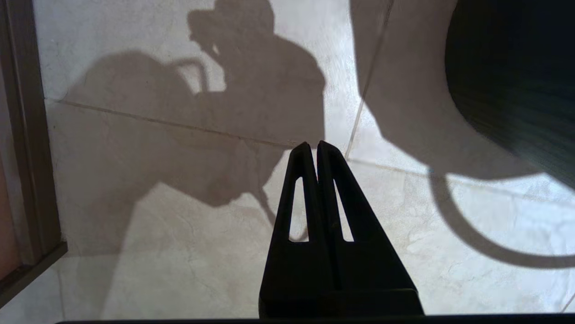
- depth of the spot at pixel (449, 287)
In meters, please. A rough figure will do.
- Around 0.35 metres
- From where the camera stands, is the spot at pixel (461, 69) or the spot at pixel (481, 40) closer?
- The spot at pixel (481, 40)
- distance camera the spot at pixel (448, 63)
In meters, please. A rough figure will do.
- Around 0.26 metres
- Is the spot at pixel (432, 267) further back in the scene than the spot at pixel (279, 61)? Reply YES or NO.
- YES
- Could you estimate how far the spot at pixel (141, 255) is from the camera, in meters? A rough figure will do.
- Around 0.35 metres
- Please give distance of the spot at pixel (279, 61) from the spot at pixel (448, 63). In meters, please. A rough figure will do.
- Around 0.15 metres
